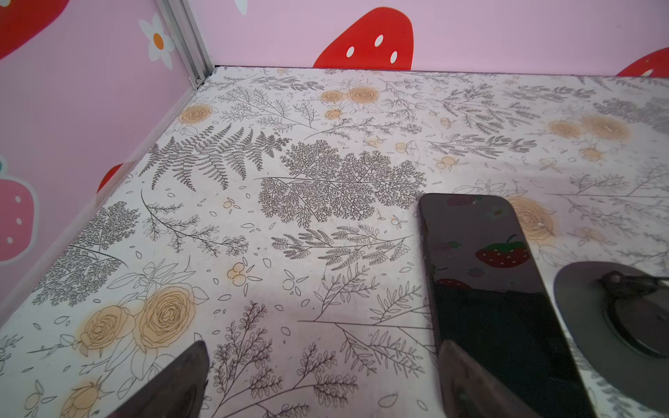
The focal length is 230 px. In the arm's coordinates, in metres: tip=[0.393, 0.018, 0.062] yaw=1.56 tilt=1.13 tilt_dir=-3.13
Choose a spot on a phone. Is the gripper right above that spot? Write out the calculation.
Phone: pixel (493, 312)
Where the gripper would land: (332, 367)
Gap right in the picture ≈ 0.099 m
Gap up in the picture ≈ 0.025 m
Picture right, in the arm's axes = (cos(yaw), sin(yaw)) = (cos(1.56), sin(1.56)) = (0.011, 1.000)
Picture up, in the arm's axes = (-sin(yaw), cos(yaw)) = (-1.000, 0.011)
Move = gap right × picture right + gap up × picture up = 0.099 × (0.011, 1.000) + 0.025 × (-1.000, 0.011) = (-0.024, 0.099) m
New position = tip + move = (0.393, 0.018) + (-0.024, 0.099) = (0.369, 0.117) m
Distance to move = √((-0.024)² + 0.099²) = 0.102 m
Lined up (within 0.02 m)? 0.102 ≥ 0.02, so no
